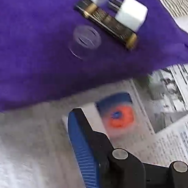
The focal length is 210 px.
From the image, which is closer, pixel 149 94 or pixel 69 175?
pixel 69 175

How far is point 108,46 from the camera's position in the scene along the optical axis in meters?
0.22

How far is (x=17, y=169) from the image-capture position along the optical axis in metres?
0.15

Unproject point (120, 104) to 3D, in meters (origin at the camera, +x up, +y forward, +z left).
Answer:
(-0.009, 0.182, -0.023)

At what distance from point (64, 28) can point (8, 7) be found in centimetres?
6.3

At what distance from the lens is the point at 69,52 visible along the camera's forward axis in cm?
20.1

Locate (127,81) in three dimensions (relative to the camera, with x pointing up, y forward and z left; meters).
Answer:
(0.012, 0.219, -0.035)

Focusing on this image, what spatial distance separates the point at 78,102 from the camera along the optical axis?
192 millimetres

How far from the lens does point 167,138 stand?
21.2 cm

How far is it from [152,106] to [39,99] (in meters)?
0.12

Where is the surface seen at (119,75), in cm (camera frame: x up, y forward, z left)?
(1.6, 19.5, -2.3)

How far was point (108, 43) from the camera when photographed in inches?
8.73

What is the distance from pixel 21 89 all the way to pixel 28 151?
0.05 metres

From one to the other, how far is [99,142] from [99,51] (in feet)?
0.44

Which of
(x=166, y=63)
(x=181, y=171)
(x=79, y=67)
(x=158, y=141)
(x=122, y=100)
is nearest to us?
(x=181, y=171)

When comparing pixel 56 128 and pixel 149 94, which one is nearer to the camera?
pixel 56 128

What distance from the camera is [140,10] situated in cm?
22.5

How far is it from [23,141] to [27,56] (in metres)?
0.08

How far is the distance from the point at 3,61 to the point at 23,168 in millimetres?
94

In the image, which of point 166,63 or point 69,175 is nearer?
point 69,175

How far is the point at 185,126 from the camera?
227 mm

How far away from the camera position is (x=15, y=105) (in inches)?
6.13

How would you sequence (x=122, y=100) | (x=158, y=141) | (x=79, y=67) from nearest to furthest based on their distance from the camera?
(x=79, y=67), (x=122, y=100), (x=158, y=141)
